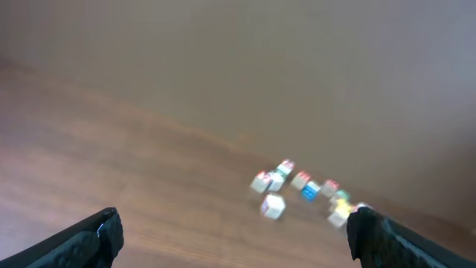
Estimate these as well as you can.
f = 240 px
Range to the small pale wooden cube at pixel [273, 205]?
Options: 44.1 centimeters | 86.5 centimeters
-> 44.1 centimeters
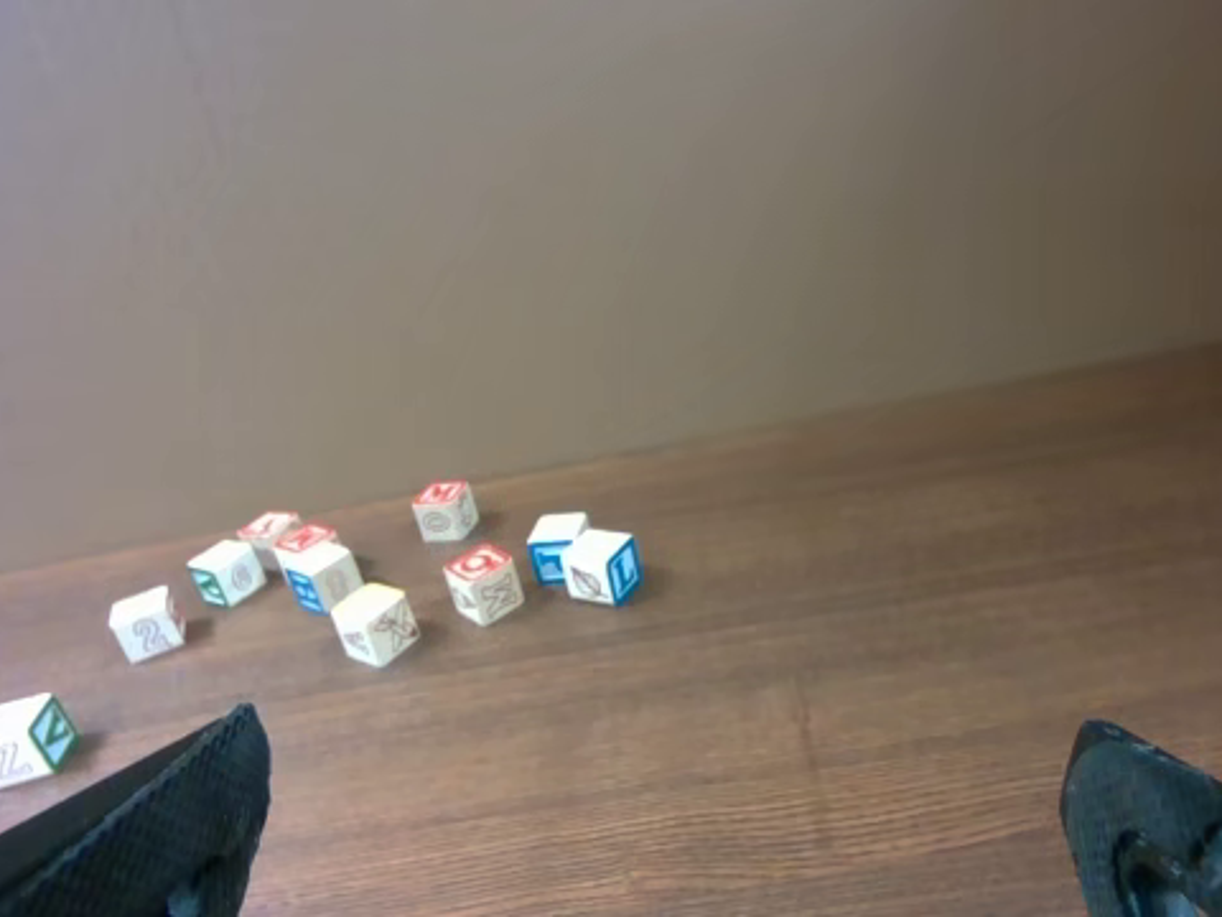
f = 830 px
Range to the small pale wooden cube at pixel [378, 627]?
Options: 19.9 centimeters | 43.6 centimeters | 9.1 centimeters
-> 43.6 centimeters
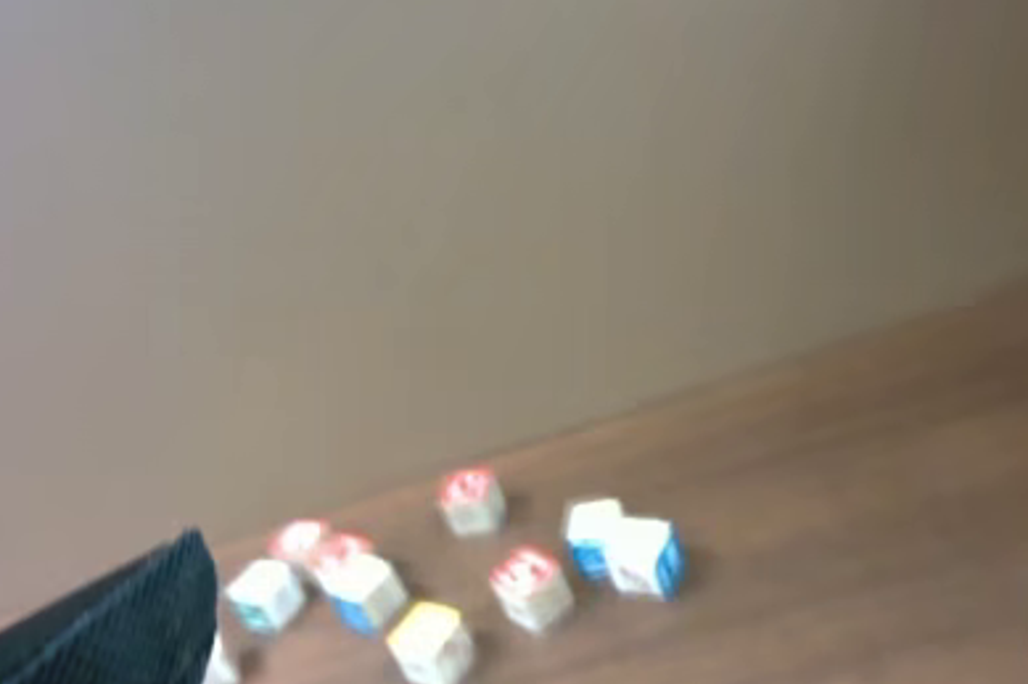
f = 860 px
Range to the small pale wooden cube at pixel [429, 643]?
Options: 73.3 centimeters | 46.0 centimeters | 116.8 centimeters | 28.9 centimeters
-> 46.0 centimeters
